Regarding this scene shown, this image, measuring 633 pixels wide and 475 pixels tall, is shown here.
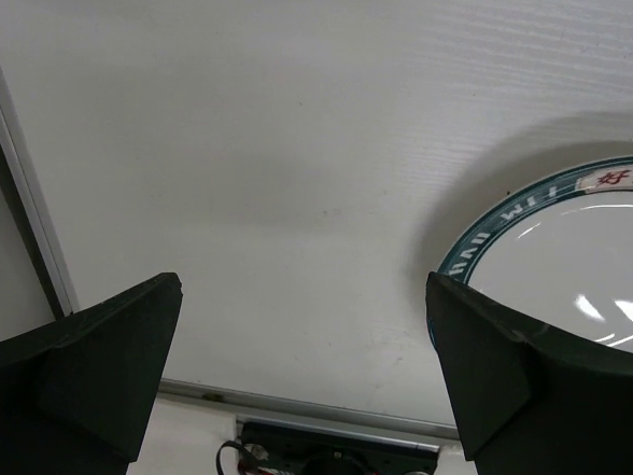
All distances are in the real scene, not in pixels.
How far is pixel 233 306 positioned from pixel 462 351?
0.790 ft

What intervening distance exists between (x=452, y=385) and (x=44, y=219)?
307 mm

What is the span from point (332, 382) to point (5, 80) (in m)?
0.321

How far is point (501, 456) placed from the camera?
0.092 m

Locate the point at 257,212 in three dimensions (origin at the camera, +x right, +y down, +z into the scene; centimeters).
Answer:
(-3.9, -1.6, 27.7)

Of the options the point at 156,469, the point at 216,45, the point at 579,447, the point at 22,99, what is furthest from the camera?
the point at 156,469

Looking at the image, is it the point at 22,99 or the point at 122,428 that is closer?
the point at 122,428

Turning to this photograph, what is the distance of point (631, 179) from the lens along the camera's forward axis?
230 millimetres

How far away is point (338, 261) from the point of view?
0.956 feet

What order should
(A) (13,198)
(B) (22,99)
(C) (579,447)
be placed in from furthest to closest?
(A) (13,198)
(B) (22,99)
(C) (579,447)

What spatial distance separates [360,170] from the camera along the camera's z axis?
25.0cm

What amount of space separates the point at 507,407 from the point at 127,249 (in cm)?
28.8

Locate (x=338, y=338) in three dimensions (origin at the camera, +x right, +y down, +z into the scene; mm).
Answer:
(18, 81, 336)

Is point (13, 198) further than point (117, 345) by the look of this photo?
Yes

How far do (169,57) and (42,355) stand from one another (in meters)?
0.193

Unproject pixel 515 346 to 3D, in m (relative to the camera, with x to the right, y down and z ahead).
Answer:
(0.040, 0.022, 0.084)

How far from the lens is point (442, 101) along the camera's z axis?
0.221m

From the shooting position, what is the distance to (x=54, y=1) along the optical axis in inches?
8.56

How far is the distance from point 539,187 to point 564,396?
0.652 feet

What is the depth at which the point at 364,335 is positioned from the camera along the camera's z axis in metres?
0.330

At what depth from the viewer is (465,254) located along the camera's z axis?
0.871ft

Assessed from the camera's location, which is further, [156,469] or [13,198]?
[156,469]

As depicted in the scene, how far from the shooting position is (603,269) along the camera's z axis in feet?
0.874
